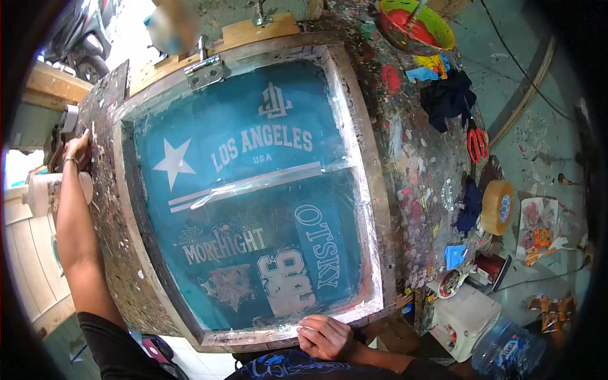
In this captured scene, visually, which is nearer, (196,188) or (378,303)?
(196,188)

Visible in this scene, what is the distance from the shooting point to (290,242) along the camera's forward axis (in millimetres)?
322

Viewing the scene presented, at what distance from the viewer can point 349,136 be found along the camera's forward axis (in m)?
0.296

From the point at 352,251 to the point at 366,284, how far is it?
0.084 meters

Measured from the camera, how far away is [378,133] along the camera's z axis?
0.319 meters

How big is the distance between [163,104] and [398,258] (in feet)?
1.817

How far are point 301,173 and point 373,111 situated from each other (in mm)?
175

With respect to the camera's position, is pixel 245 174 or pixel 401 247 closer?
pixel 245 174

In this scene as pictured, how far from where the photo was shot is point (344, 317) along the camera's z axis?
12.92 inches

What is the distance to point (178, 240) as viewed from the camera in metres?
0.300

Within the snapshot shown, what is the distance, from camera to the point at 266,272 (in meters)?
0.325

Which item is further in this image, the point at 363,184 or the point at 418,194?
the point at 418,194

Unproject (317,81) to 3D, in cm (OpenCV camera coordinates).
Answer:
(2.6, -20.0, 29.8)

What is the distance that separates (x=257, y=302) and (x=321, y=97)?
0.392 metres

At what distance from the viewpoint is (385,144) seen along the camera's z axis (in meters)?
0.322

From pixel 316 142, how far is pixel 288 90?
0.102 metres

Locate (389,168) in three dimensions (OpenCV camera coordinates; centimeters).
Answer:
(15.7, -5.1, 32.7)

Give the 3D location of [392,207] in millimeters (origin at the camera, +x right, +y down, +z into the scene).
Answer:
(168, 21, 339)

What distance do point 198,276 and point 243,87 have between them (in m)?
0.354

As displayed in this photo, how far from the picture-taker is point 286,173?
0.308m

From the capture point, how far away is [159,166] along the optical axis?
28.0 cm
